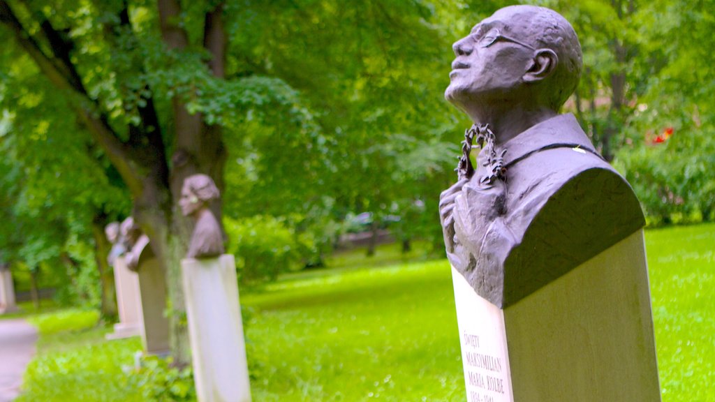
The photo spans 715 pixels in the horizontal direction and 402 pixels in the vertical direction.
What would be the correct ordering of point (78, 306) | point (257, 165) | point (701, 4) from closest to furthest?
point (701, 4)
point (257, 165)
point (78, 306)

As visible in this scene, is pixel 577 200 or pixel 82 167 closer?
pixel 577 200

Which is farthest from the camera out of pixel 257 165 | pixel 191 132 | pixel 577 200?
pixel 257 165

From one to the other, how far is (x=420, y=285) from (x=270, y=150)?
6.04 m

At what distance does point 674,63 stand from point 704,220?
9349 millimetres

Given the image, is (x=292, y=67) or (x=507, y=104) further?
(x=292, y=67)

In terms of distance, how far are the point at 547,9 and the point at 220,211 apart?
26.4ft

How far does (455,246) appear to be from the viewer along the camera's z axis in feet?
14.9

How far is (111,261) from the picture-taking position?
840 inches

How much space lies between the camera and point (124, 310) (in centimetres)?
2041

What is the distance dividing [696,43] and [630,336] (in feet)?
38.2

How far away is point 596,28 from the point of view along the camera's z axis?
15.5 m

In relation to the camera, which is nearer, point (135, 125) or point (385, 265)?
point (135, 125)

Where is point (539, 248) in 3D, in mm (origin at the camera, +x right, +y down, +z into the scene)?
(822, 216, 4043)

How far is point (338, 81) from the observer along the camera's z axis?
1413 centimetres

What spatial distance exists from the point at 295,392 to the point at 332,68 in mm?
6067

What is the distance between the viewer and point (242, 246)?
2478 centimetres

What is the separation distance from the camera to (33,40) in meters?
10.9

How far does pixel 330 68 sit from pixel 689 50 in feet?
19.7

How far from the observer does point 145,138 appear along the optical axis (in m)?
11.5

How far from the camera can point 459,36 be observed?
1262 cm

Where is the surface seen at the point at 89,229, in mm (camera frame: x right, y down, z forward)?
(-7396, 798, 24641)

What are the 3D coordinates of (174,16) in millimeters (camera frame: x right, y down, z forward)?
(-2271, -2297, 11125)
